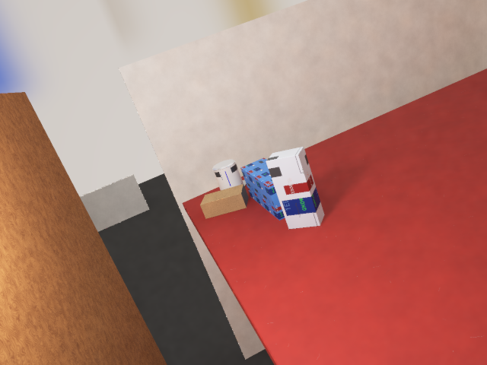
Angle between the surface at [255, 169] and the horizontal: 0°
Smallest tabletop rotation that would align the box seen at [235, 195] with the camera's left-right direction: 6°
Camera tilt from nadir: 71°
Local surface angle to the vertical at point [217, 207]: 0°
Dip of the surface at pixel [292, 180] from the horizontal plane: 90°
